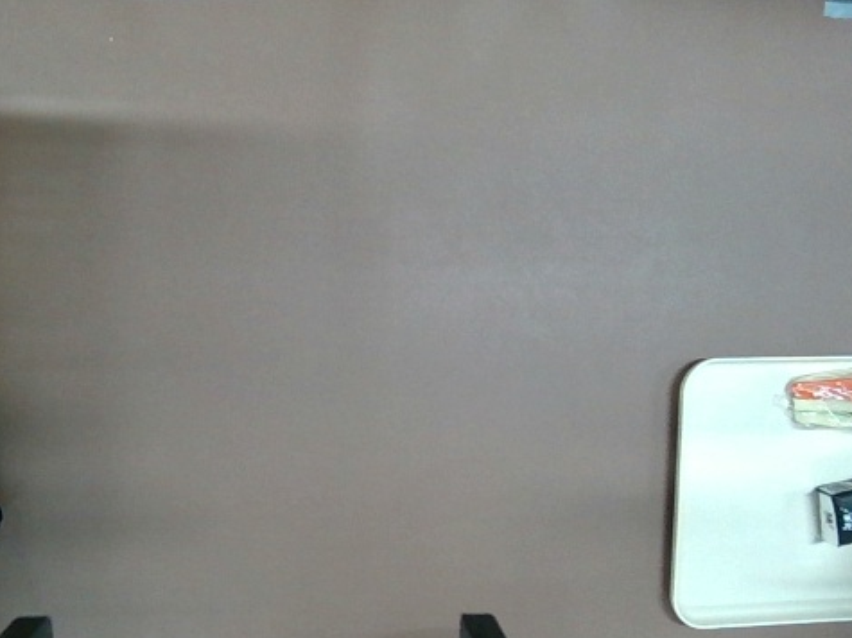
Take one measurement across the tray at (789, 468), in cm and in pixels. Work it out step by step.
True size: about 25.9 cm
Edge pixels: (789, 359), (789, 622)
Size in pixels = 622 - 359 = 263 px
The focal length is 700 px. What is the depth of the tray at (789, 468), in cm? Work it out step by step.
Depth = focal length * true size / size in pixels = 700 * 25.9 / 263 = 68.9 cm
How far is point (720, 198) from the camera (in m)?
0.619
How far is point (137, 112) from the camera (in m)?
0.558
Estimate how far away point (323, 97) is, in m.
0.572
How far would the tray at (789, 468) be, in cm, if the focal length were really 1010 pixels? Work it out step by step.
Depth = focal length * true size / size in pixels = 1010 * 25.9 / 263 = 99.5 cm
